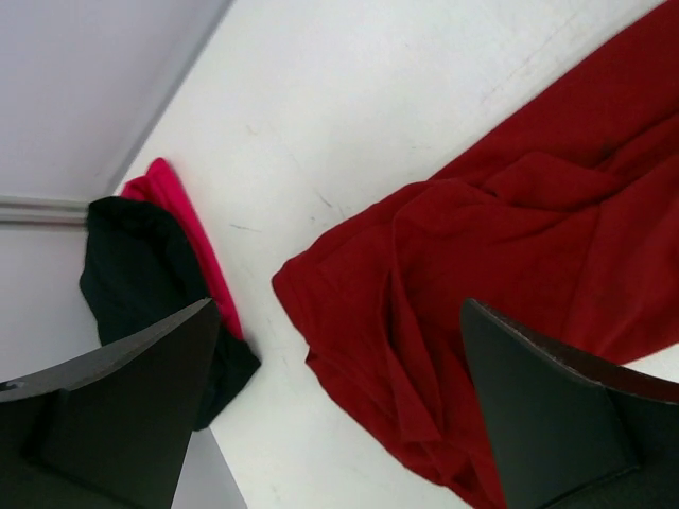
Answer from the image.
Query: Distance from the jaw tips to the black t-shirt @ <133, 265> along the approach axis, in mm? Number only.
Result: 157
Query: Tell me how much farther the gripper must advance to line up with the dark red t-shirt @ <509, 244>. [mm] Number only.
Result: 85
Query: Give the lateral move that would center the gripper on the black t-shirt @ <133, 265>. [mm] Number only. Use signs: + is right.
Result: -191
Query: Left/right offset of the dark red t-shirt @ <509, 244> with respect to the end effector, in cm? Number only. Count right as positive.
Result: 10.3
